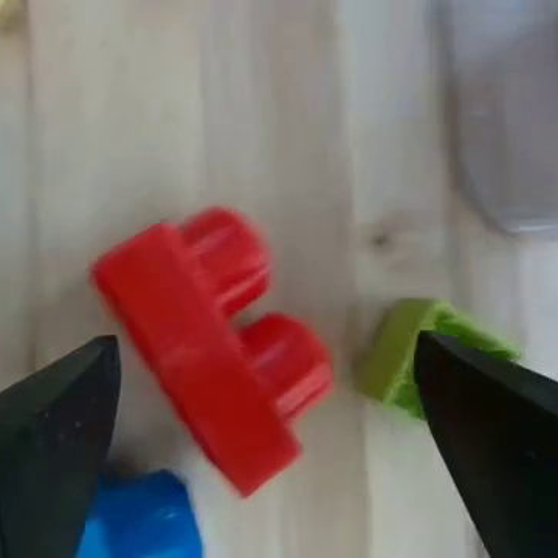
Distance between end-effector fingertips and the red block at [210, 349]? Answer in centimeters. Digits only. 1.6
